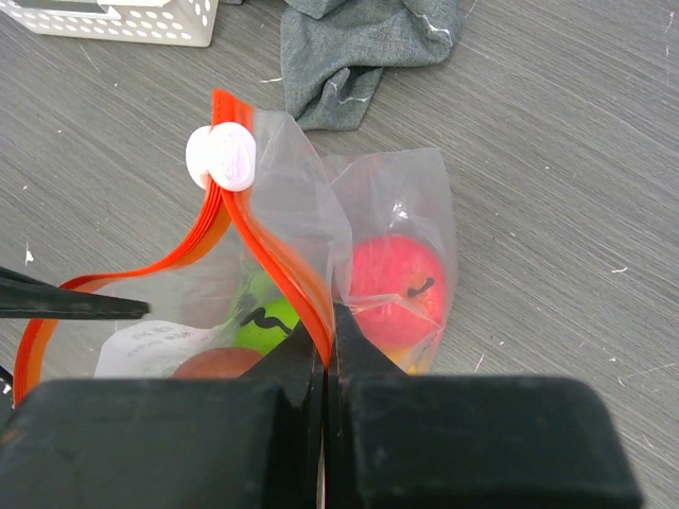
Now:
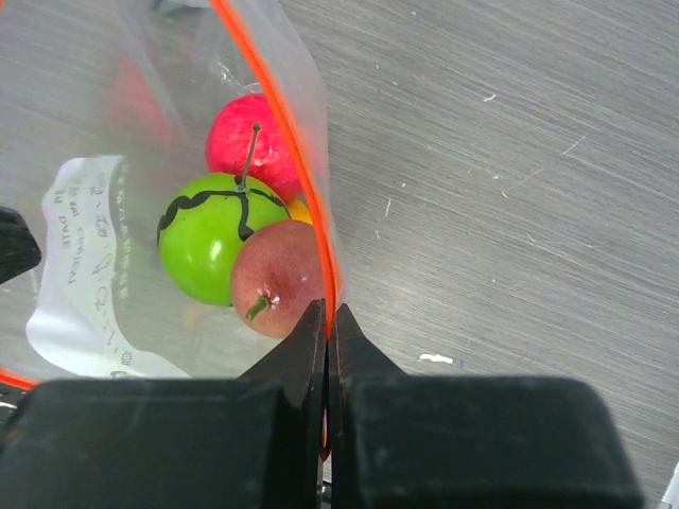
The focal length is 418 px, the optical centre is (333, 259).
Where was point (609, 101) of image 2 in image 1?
out of view
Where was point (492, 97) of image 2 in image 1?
[624, 270]
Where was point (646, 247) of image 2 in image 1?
out of view
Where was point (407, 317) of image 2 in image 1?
hidden
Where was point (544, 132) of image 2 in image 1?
out of view
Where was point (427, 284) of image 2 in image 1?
hidden
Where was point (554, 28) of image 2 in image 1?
out of view
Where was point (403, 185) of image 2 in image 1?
[501, 343]
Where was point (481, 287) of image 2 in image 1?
hidden
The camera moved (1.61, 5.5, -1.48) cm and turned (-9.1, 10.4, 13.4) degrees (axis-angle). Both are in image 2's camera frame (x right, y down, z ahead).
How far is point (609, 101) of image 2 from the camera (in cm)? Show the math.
Same point in image 1: out of view, so can't triangulate
Depth ~ 38.4 cm
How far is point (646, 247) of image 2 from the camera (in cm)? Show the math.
Same point in image 1: out of view, so can't triangulate
Depth ~ 39.8 cm
